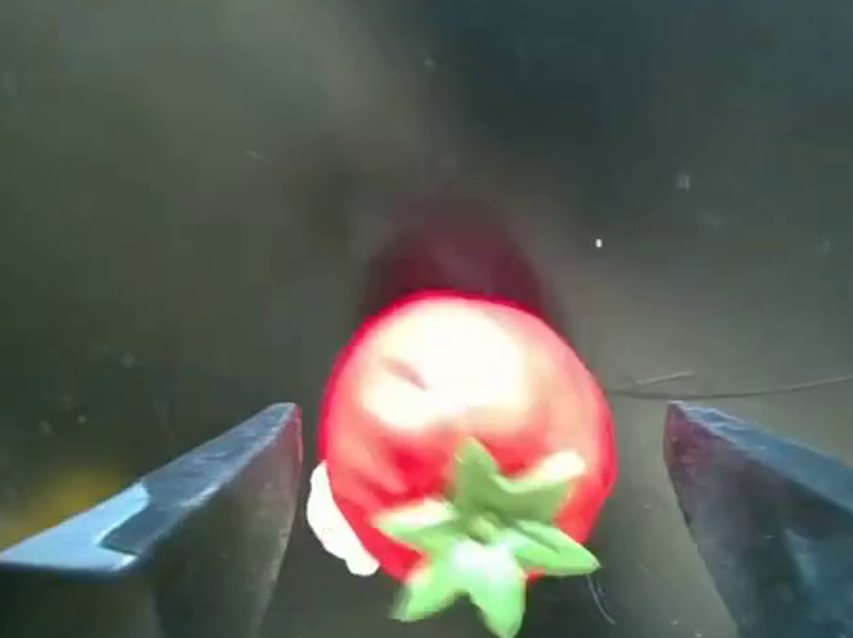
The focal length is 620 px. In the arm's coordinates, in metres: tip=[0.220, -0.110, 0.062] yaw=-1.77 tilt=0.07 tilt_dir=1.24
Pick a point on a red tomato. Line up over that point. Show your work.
Red tomato: pixel (470, 454)
Spot straight below the gripper: (491, 385)
Offset right in the picture ~ -0.004 m
Offset up in the picture ~ -0.010 m
Picture right, in the arm's axes = (cos(yaw), sin(yaw)) = (cos(-1.77), sin(-1.77)) = (-0.198, -0.980)
Picture up, in the arm's axes = (-sin(yaw), cos(yaw)) = (0.980, -0.198)
Move = offset right * picture right + offset up * picture up = -0.004 * (-0.198, -0.980) + (-0.010) * (0.980, -0.198) = (-0.009, 0.006) m
Target = tip + move = (0.220, -0.110) + (-0.009, 0.006) = (0.211, -0.104) m
Distance to move = sqrt((-0.009)**2 + 0.006**2) = 0.011 m
Already lined up (within 0.02 m)? 0.011 < 0.02, so yes
